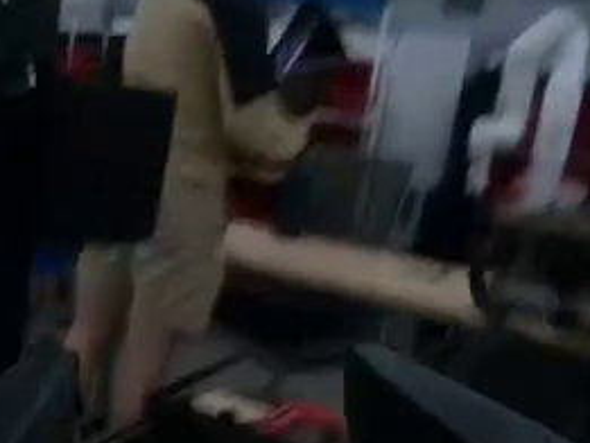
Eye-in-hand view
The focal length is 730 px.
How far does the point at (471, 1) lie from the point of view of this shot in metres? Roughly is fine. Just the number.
4.3
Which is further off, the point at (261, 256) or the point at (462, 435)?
point at (261, 256)
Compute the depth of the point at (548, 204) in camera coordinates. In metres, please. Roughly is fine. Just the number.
2.5
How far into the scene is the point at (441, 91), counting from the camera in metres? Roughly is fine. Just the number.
3.8
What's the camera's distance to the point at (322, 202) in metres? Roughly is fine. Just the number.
2.8
